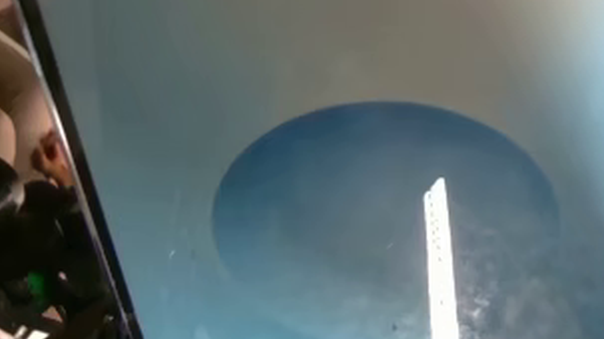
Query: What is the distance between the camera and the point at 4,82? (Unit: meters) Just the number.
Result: 1.730
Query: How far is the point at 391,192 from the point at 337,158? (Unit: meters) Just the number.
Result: 0.007
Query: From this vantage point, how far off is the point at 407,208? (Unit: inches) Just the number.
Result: 2.9
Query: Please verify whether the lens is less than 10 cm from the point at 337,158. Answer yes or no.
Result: Yes
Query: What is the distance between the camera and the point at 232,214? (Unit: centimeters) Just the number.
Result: 7.5
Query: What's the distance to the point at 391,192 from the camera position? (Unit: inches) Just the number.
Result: 2.8
